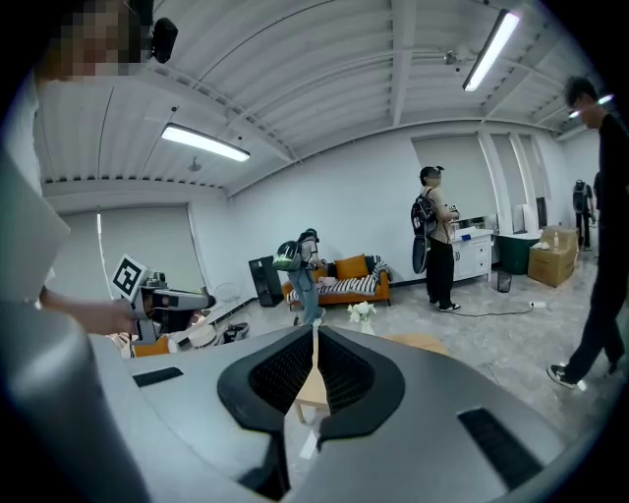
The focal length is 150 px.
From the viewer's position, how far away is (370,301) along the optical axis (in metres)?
2.207

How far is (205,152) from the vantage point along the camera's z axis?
1.607 metres

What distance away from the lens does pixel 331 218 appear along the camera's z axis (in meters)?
2.534

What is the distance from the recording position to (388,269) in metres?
1.911

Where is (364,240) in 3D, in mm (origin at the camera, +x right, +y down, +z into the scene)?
(767, -202, 2435)

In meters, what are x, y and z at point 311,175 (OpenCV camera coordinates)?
(-0.134, -1.391, 2.511)

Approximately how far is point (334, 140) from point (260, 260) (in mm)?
2496

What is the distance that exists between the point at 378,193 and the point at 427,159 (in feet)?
3.499

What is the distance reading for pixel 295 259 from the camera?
5.519 feet

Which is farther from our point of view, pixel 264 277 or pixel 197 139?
pixel 264 277

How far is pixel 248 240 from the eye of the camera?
3.140 m

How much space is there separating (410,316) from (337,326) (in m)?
0.915

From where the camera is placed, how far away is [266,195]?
284.2cm

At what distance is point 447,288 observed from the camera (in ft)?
4.384

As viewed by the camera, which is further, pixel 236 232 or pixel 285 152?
pixel 236 232

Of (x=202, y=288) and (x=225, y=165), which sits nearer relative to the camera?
(x=225, y=165)

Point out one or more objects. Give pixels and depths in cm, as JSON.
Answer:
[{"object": "table", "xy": [423, 343], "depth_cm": 68.9}]

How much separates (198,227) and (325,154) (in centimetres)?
273.9
